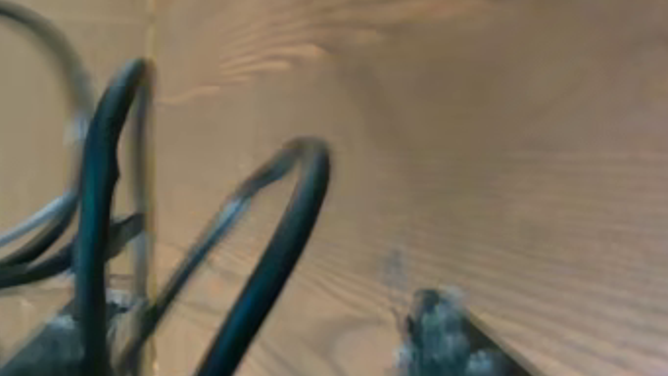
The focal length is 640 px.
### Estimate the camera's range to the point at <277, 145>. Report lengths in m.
I'd estimate 0.547 meters.

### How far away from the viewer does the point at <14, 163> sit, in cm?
The point at <14, 163> sits about 81.0 centimeters away.

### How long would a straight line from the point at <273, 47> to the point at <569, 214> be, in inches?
Straight line: 12.8 inches.

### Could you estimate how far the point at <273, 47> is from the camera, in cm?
54.9 centimeters or so.

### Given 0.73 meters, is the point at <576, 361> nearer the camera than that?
yep

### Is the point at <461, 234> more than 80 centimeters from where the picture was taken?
nope

